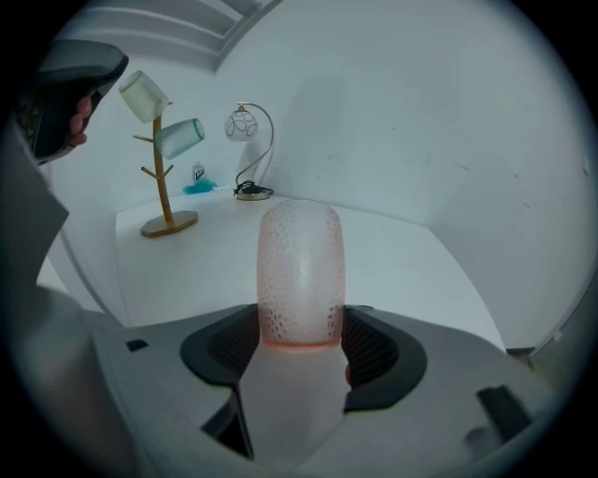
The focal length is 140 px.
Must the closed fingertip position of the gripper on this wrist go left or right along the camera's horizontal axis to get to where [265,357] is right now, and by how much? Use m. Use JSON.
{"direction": "left", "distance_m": 0.020}

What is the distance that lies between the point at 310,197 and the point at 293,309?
0.544m

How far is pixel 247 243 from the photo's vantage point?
24.6 cm

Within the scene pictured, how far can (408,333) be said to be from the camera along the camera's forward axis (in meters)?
0.042

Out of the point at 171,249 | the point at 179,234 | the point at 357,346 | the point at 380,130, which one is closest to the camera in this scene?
the point at 357,346

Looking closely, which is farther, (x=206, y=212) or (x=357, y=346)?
(x=206, y=212)

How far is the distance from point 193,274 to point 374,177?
1.826 ft

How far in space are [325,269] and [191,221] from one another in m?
0.365

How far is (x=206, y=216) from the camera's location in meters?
0.363

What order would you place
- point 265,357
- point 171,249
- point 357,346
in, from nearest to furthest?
point 357,346, point 265,357, point 171,249

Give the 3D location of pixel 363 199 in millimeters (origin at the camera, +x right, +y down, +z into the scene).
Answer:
(235, -131, 490)

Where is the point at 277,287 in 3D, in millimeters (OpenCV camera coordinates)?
(-13, 32, 82)

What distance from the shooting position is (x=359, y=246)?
261 millimetres

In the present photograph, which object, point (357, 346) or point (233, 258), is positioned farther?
point (233, 258)

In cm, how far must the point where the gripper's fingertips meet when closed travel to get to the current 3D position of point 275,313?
2.9

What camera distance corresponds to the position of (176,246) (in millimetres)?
212

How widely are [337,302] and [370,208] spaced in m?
0.491

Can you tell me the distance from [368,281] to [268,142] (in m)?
0.662

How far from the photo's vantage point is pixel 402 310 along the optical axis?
13.0 cm

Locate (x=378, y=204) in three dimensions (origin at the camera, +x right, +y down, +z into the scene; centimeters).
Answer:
(28.9, -10.9, 47.0)

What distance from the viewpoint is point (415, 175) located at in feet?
1.235

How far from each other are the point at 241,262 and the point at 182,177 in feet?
2.772

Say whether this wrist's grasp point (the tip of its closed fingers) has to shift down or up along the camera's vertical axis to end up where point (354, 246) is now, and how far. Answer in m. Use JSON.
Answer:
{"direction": "up", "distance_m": 0.031}

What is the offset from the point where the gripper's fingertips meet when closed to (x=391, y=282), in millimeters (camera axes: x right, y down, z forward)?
(138, 15, 67)

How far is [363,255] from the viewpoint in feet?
0.773

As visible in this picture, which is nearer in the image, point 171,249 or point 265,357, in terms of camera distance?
point 265,357

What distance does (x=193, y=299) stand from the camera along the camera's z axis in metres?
0.127
